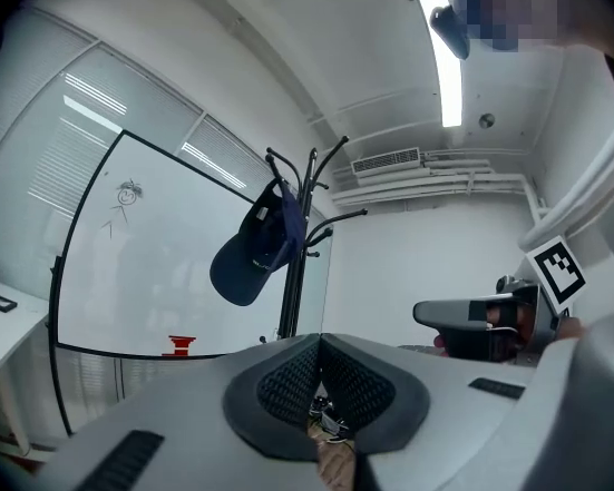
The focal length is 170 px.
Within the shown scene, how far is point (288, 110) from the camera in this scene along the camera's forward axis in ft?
6.151

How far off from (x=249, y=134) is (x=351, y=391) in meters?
1.853

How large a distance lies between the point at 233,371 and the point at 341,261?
8.149 ft

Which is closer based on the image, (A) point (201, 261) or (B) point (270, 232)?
(B) point (270, 232)

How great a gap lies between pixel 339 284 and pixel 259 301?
1599mm

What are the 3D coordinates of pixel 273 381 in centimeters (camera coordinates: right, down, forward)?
(-1.7, 6.5, 6.7)

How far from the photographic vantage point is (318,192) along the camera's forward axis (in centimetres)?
234.0

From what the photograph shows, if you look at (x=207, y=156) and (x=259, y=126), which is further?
(x=259, y=126)

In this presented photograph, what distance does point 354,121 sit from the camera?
1.972 meters

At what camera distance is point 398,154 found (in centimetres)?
181.4

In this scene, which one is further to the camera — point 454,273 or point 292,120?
point 292,120

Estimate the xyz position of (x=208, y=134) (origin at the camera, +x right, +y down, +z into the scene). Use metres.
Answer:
(-0.803, -0.898, 1.132)

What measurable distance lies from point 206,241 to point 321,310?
72.55 inches

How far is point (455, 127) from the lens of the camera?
140.5 cm

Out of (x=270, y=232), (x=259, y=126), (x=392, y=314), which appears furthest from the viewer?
(x=392, y=314)

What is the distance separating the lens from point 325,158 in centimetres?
52.4

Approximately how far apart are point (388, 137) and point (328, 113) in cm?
90.6

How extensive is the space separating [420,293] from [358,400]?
2.236 metres

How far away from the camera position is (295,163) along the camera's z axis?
6.426 ft

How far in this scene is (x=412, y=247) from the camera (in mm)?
2012

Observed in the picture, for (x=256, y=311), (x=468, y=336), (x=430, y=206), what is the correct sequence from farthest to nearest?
1. (x=430, y=206)
2. (x=256, y=311)
3. (x=468, y=336)

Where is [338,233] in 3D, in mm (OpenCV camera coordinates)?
(508, -203, 2706)

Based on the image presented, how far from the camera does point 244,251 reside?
387mm
